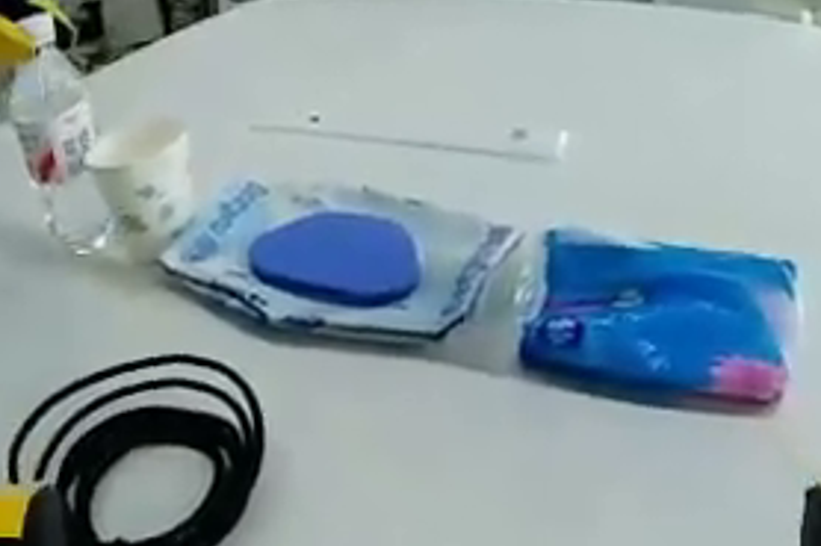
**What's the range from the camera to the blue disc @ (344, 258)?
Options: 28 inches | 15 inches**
15 inches

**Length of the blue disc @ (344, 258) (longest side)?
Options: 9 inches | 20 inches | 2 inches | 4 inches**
4 inches

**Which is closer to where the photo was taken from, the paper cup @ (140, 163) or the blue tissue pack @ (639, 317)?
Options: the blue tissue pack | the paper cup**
the blue tissue pack

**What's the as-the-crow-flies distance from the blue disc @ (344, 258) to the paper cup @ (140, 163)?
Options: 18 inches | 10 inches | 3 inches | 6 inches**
6 inches

